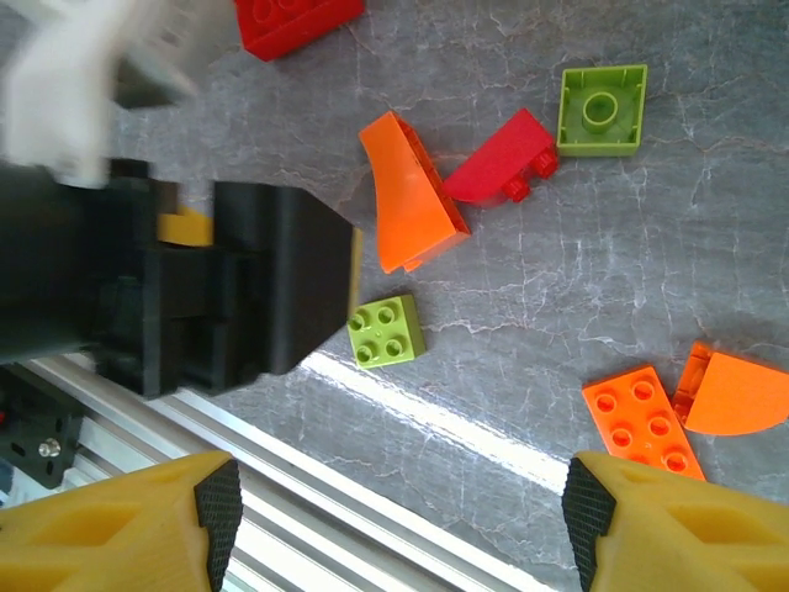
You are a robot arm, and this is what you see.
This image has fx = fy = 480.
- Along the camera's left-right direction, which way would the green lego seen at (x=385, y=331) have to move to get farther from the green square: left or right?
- Left
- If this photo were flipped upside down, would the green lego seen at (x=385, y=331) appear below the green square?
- No
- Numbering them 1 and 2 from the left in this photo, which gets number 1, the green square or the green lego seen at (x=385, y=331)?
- The green lego
